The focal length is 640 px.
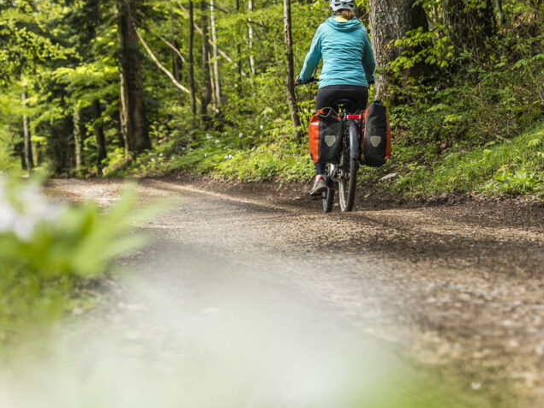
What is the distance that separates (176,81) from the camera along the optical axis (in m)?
22.3

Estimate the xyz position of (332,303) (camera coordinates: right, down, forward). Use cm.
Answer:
(26, 43, 286)

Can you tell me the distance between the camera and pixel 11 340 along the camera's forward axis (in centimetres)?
204

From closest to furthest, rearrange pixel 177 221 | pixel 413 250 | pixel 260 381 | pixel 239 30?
1. pixel 260 381
2. pixel 413 250
3. pixel 177 221
4. pixel 239 30

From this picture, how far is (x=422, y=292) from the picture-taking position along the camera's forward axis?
9.77 feet

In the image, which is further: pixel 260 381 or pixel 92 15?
pixel 92 15

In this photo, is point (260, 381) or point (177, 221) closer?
point (260, 381)

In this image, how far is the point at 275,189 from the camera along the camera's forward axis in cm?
1197

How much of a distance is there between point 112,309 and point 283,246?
184 centimetres

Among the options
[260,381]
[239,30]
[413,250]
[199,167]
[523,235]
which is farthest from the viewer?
[239,30]

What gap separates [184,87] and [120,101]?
10.4 ft

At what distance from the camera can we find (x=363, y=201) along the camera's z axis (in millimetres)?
9249

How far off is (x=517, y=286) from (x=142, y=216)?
181cm

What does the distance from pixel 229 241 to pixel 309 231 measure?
0.71 meters

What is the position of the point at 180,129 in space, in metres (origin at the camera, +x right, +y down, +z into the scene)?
(-3.06, -2.50, 20.97)

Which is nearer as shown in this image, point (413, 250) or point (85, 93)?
point (413, 250)

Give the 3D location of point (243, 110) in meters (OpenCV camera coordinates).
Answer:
(-0.85, -2.76, 18.72)

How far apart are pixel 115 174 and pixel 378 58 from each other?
39.0ft

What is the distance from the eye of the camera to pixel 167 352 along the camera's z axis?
227cm

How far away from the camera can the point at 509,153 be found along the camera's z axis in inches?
330

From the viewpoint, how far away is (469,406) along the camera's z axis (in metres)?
2.03

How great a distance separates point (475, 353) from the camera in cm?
229

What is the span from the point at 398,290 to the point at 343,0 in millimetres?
4852
